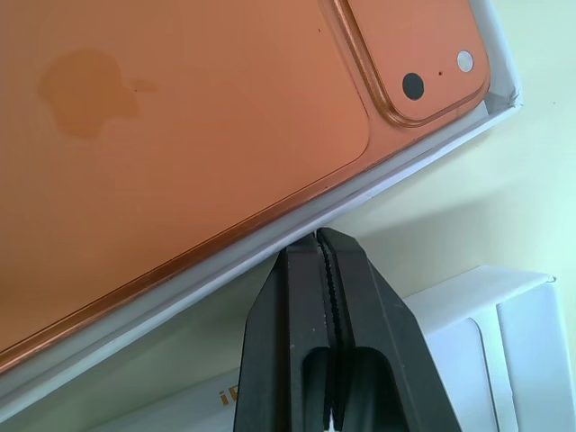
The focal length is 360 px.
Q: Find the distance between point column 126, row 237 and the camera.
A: Around 0.076 metres
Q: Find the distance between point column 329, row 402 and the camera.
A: Around 0.063 metres
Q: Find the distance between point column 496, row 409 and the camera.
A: Around 0.113 metres
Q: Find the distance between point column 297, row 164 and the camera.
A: Around 0.086 metres
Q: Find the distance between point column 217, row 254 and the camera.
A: Around 0.081 metres
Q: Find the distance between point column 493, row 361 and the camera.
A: Around 0.110 metres
